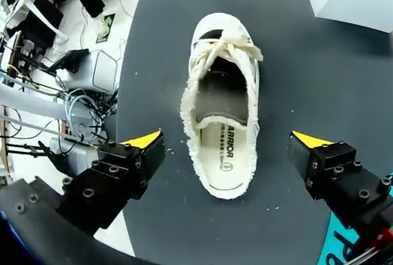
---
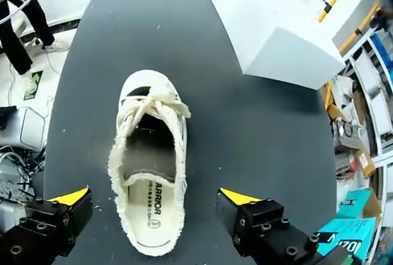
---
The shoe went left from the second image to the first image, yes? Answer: No
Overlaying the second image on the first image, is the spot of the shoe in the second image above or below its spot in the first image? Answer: Below
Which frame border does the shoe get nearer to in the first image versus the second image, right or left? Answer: Right
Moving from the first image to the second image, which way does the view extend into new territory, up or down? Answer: Up
